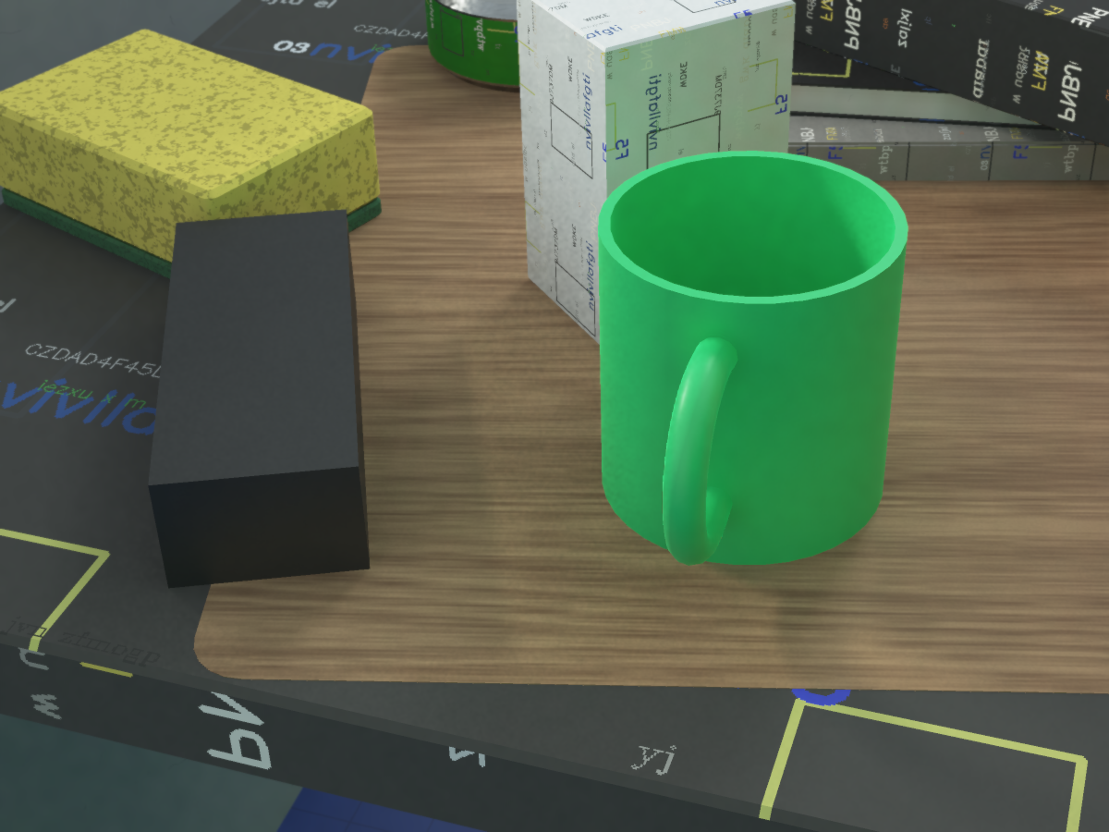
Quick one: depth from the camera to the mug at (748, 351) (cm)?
About 42.6cm
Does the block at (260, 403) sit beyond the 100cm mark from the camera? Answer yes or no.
No
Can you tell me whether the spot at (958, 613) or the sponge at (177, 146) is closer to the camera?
The spot at (958, 613)
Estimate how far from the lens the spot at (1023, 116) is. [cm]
About 60.1cm
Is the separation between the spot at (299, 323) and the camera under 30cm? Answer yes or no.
No
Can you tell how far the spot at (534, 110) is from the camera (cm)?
About 53.7cm
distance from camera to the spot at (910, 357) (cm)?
About 53.8cm
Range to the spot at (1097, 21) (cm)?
About 57.1cm
